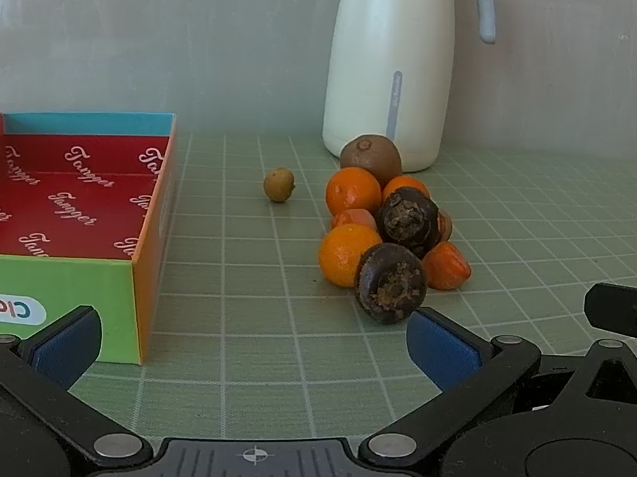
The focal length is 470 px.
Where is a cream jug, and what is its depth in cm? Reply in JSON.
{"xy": [391, 48], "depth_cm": 40.3}
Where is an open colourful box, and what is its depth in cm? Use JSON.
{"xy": [6, 267], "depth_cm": 17.1}
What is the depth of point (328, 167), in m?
0.45
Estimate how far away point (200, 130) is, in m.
0.56
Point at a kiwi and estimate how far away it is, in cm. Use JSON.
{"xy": [370, 152], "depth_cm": 35.2}
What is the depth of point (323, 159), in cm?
47.3
